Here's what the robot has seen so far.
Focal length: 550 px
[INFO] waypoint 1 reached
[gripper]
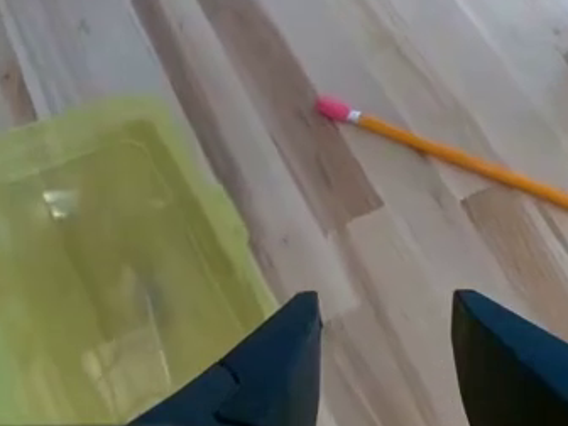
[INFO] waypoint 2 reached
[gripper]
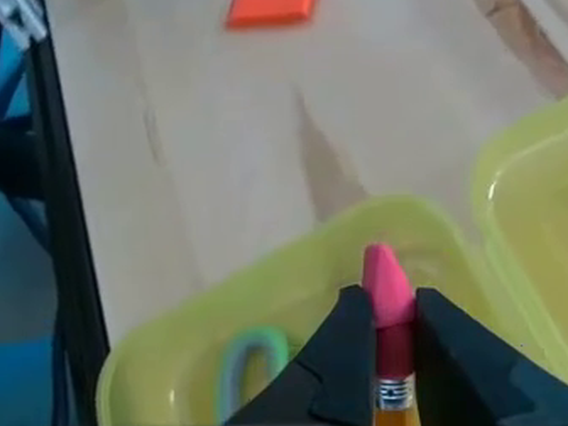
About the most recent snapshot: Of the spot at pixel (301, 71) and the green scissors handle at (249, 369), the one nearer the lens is the green scissors handle at (249, 369).
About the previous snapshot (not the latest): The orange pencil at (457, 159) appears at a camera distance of 35.8cm.
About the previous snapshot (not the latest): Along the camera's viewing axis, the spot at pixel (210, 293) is 33.1cm out.
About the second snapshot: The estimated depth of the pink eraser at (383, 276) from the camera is 10.5cm.
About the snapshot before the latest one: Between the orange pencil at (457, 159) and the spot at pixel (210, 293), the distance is 18.1cm.
